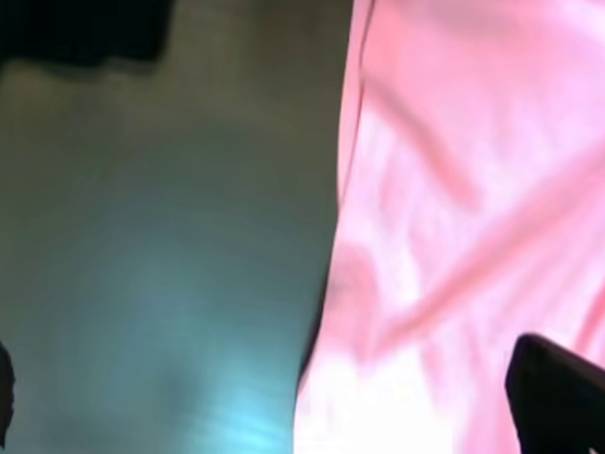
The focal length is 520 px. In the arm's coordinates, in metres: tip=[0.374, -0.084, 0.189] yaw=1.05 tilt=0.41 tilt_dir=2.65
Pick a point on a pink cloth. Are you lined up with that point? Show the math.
Pink cloth: pixel (552, 126)
Spot straight below the gripper: (253, 222)
Gap right in the picture ≈ 0.162 m
Gap up in the picture ≈ 0.054 m
Picture right, in the arm's axes = (cos(yaw), sin(yaw)) = (cos(1.05), sin(1.05)) = (0.498, 0.867)
Picture up, in the arm's axes = (-sin(yaw), cos(yaw)) = (-0.867, 0.498)
Move = gap right * picture right + gap up * picture up = 0.162 * (0.498, 0.867) + 0.054 * (-0.867, 0.498) = (0.034, 0.167) m
New position = tip + move = (0.374, -0.084) + (0.034, 0.167) = (0.408, 0.083) m
Distance to move = sqrt(0.034^2 + 0.167^2) = 0.170 m
Lined up (within 0.02 m)? 0.170 >= 0.02, so no
